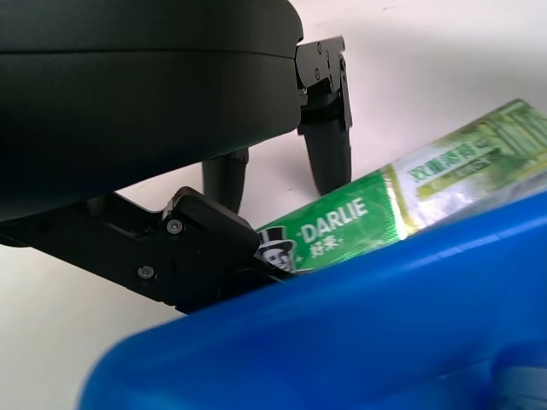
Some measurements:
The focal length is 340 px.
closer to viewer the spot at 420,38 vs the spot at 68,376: the spot at 68,376
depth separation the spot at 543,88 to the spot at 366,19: 8 centimeters
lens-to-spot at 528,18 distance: 23 centimeters
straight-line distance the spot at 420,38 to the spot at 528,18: 7 centimeters
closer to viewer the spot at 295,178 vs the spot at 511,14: the spot at 295,178
